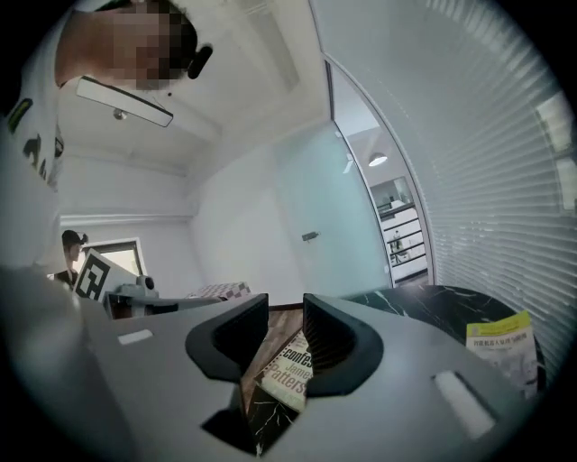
From the lens, the spot at <339, 217> is about 4.9 feet away.
From the lens, the spot at <258, 133> is about 6.0 feet away.
The spot at <296, 166> is at a depth of 5.3 feet.
The spot at <339, 217> and the spot at <296, 166> are 2.7 feet apart.
Of the spot at <414, 235> and the spot at <231, 156>, nearest the camera position is the spot at <414, 235>.
The spot at <284, 243> has a depth from the camera of 5.6 feet.
